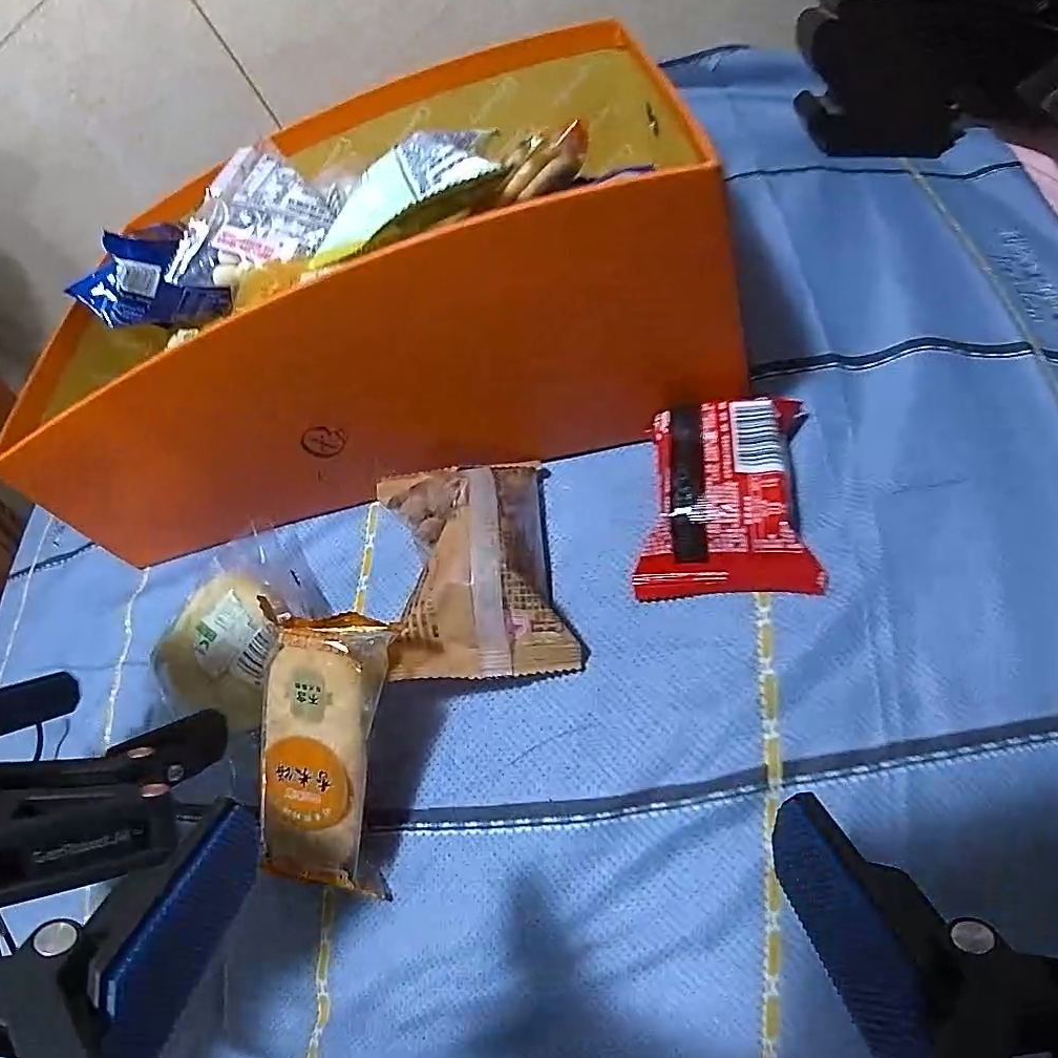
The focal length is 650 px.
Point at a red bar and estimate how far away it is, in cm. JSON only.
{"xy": [726, 504], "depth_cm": 20.0}
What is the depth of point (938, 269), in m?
0.23
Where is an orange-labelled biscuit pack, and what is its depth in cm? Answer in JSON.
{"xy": [316, 756], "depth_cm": 19.6}
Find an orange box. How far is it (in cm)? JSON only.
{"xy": [470, 367], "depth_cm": 20.8}
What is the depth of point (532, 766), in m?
0.21
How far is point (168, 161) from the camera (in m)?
0.38
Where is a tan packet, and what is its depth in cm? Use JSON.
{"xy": [482, 576], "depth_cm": 20.9}
